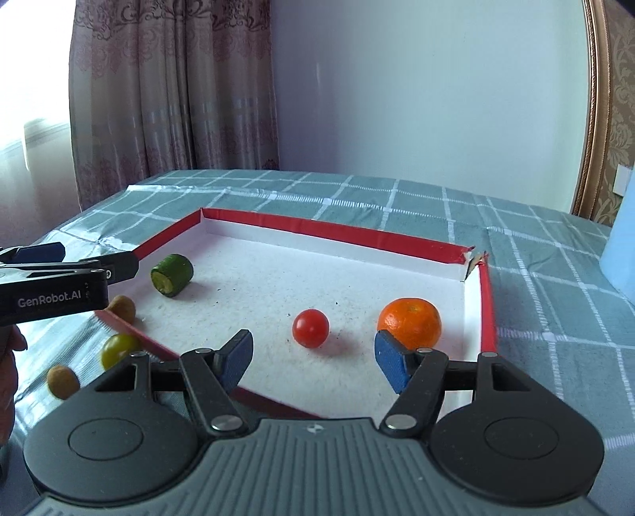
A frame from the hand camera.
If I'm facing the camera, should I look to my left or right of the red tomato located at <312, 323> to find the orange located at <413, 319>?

Left.

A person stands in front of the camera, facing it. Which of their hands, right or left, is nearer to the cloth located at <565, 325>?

Left.

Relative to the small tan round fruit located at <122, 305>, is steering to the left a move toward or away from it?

Toward.

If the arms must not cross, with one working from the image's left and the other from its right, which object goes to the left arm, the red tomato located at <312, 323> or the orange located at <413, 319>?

The red tomato.

